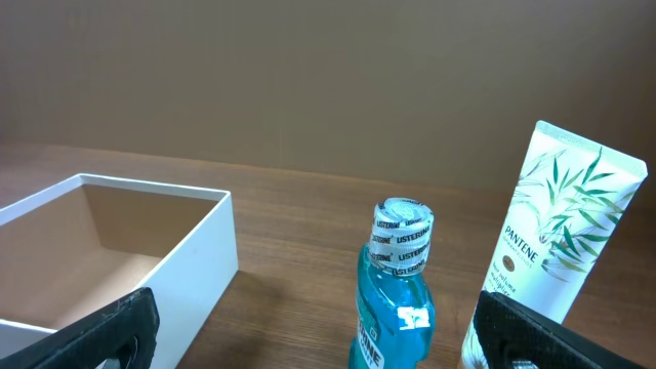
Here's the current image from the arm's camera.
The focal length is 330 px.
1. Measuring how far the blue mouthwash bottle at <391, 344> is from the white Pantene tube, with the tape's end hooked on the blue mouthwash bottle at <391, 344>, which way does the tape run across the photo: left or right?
right
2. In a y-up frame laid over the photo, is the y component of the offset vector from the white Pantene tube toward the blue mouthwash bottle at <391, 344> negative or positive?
negative
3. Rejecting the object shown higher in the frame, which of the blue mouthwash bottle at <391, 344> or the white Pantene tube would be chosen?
the blue mouthwash bottle
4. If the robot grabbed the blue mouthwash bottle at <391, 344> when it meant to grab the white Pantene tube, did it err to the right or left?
left
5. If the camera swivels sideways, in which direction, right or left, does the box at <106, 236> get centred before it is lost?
left
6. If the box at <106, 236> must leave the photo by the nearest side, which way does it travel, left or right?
left
